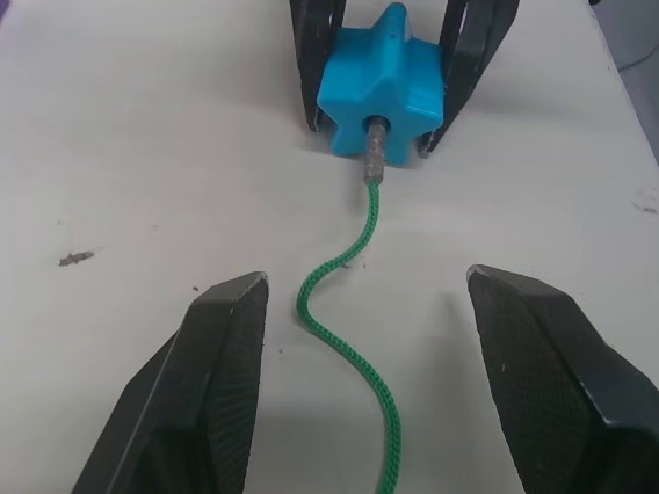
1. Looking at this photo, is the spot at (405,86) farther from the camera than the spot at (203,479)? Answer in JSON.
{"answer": true}
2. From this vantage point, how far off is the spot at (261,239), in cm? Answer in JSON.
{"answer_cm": 11.4}
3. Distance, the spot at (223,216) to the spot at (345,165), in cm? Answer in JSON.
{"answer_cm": 3.8}
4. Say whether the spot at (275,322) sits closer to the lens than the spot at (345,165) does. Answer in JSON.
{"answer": true}
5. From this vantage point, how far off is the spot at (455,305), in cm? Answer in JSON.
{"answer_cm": 11.1}
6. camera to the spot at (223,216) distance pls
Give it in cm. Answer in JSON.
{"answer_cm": 11.6}
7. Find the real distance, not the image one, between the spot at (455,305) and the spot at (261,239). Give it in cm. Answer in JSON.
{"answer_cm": 5.0}
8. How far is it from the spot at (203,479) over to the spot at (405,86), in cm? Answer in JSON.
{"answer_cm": 9.2}
